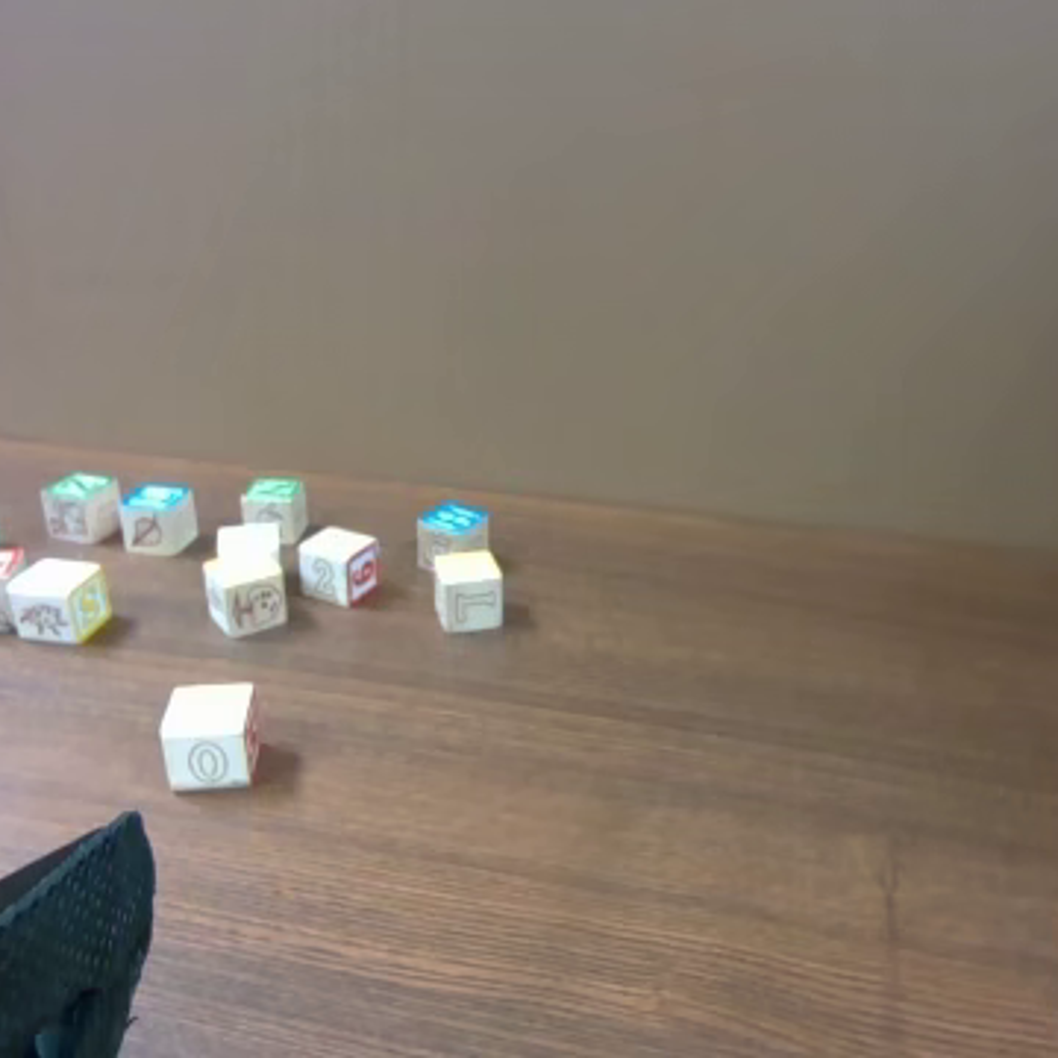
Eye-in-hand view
In standard image coordinates, is the x value of the pale cube at pixel x=207, y=724 greater than half the image width? -> no
If the pale cube at pixel x=207, y=724 must leave the photo by the nearest side, which way does it travel, right or left? -> left
